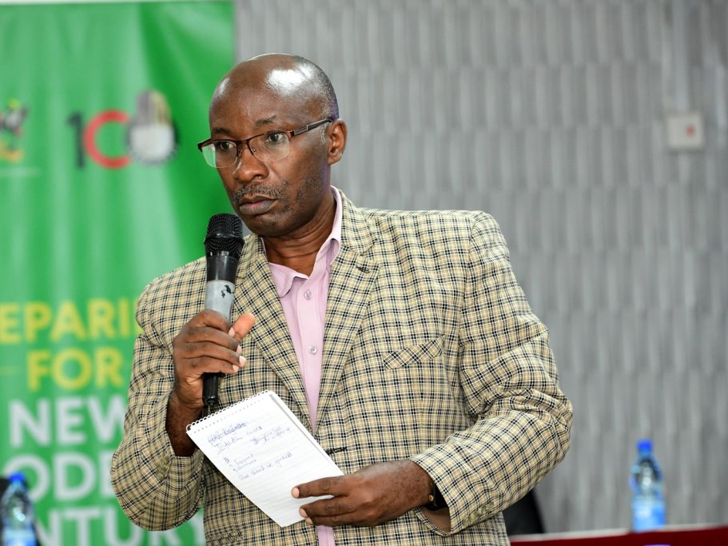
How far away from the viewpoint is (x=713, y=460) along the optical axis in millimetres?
8306

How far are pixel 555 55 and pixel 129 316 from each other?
81.7 inches

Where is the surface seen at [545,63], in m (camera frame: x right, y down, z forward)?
(0.76, -0.87, 8.31)

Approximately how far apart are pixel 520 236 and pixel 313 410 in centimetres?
490

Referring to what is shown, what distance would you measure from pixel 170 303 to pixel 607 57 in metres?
5.05

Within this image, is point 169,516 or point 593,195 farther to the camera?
point 593,195

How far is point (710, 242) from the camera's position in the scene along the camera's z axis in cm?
832

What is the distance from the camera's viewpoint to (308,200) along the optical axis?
347 cm

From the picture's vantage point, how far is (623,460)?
819 centimetres

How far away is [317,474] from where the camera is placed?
3.12 m

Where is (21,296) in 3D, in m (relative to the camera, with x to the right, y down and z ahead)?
(-1.37, 0.09, 7.96)

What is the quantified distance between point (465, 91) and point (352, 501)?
5.42 m

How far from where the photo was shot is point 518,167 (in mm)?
8270

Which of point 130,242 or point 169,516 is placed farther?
point 130,242

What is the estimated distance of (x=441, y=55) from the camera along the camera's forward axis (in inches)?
326

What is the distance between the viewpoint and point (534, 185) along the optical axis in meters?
8.27

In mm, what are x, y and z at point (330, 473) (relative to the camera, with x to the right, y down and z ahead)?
(-52, 313, 3109)

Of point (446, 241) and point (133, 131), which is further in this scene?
point (133, 131)

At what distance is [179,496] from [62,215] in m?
4.85

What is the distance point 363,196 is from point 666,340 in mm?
1396

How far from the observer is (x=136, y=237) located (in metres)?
8.04
